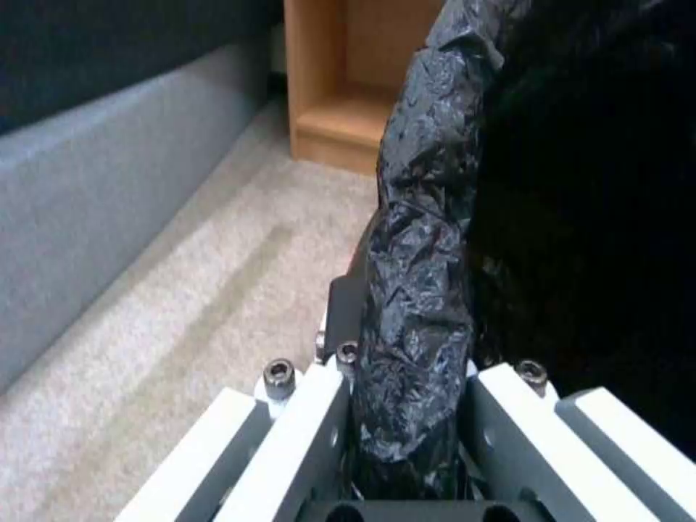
[request] Could you work out the distance between the point at (61,488) and the point at (130,275)?
A) 90 mm B) 176 mm C) 126 mm D) 247 mm
[reply] D) 247 mm
[request] Which is at less depth: the point at (61,488) or the point at (296,304)?
A) the point at (296,304) B) the point at (61,488)
[reply] B) the point at (61,488)
[request] Need the closer of the point at (205,167) and the point at (119,105) to the camera.
A) the point at (205,167) B) the point at (119,105)
[reply] B) the point at (119,105)
[request] Say how much deeper the point at (315,206) sits than the point at (307,324).
A) 193 mm B) 344 mm
[reply] A) 193 mm
